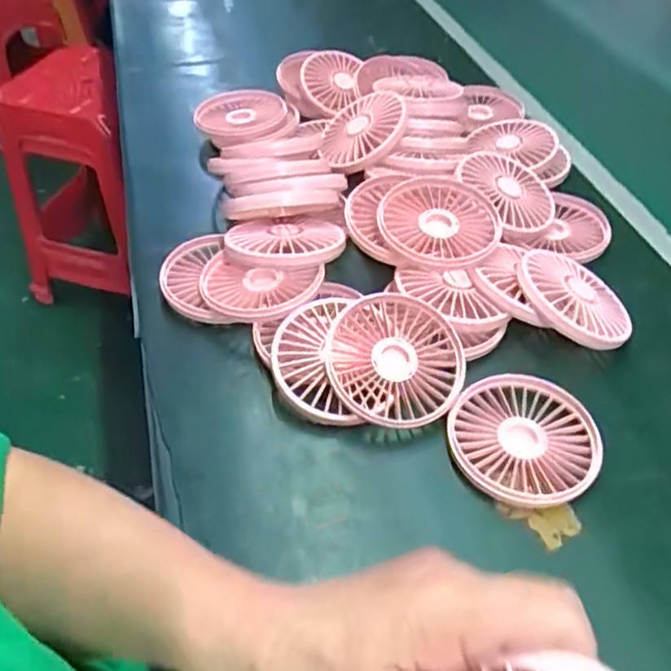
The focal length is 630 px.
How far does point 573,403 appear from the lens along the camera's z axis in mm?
388

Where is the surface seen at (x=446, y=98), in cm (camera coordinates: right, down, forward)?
(10.7, -22.8, 60.5)

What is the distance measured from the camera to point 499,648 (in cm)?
19.7

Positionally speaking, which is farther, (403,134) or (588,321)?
(403,134)

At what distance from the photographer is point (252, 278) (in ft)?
1.50

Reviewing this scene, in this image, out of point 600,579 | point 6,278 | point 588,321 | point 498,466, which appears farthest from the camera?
point 6,278

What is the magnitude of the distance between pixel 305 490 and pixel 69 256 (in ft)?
3.46

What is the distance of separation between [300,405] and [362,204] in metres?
0.18

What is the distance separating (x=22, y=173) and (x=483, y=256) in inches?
44.93

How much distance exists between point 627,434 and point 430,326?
0.453ft

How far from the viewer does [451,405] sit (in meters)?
0.39

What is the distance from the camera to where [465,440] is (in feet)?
1.25

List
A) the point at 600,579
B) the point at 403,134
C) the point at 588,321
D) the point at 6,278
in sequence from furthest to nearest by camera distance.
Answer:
1. the point at 6,278
2. the point at 403,134
3. the point at 588,321
4. the point at 600,579

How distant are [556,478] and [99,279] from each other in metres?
1.12

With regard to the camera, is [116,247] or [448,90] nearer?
[448,90]

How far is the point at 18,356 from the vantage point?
1442 millimetres

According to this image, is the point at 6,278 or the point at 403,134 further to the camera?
the point at 6,278

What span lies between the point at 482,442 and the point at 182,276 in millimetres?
250

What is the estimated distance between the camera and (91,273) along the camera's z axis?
127.2 centimetres

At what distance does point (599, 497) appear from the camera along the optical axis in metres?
0.36

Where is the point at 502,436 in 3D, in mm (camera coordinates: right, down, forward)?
(102, 62, 384)

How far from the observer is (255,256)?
0.43 metres

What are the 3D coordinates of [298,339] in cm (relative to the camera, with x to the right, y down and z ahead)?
(-2.4, 0.2, 41.0)
